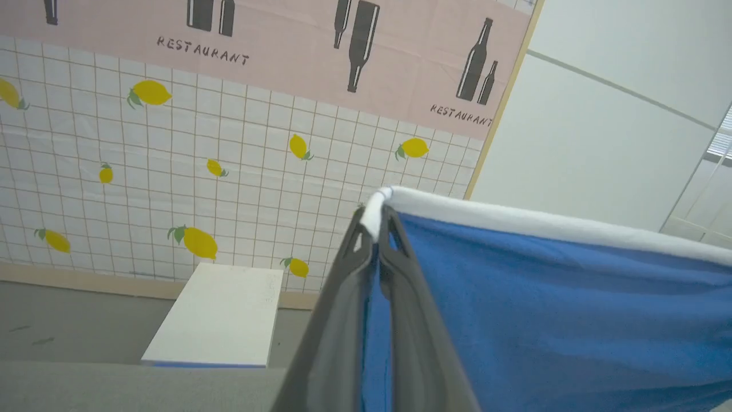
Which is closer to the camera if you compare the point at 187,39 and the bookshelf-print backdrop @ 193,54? no bookshelf-print backdrop in this image
Does the point at 269,177 fall at a range of less than 50 cm from the camera? Write 1 for yes and 0 for no. 0
Camera distance of the scale @ 356,321, in cm? scale not visible
Could you estimate how far the tiled backdrop @ 229,172 is from the camera, in cm? about 64.8 cm
How far would I have to move to get from the point at 152,38 to the point at 105,153 in a straight line, in cm? about 26.9 cm
